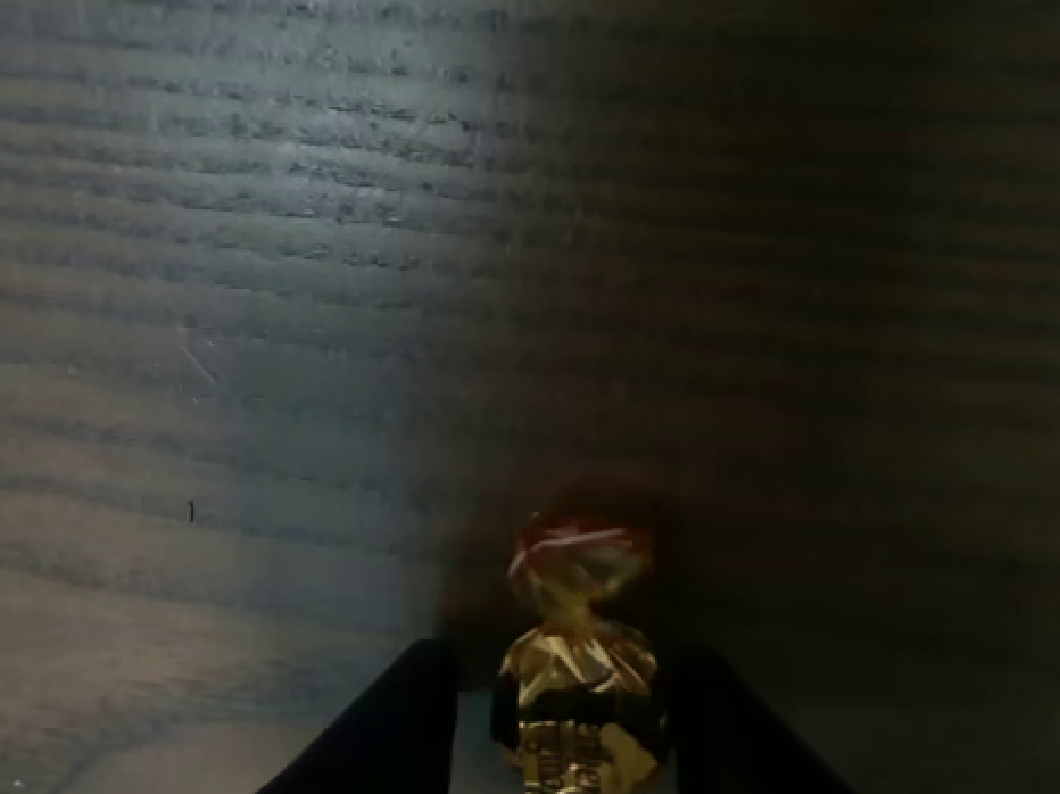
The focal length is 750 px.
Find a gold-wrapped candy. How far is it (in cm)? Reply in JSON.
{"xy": [581, 708], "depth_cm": 8.0}
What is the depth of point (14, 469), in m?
0.089
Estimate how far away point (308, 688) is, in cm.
9.9
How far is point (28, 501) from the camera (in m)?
0.091
